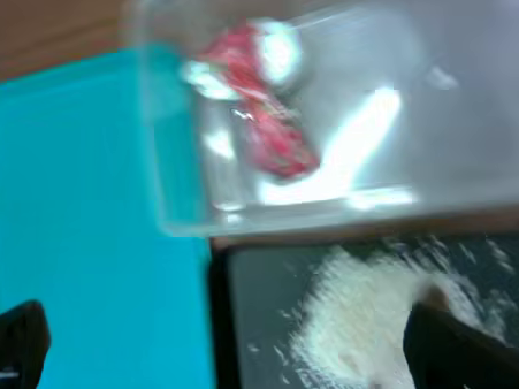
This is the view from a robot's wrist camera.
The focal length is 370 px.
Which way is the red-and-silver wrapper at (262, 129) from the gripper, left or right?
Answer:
right
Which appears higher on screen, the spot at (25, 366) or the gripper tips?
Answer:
the gripper tips
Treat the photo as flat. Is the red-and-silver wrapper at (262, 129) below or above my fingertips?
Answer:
above
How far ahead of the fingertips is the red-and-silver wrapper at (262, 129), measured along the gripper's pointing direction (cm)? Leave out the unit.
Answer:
21.6
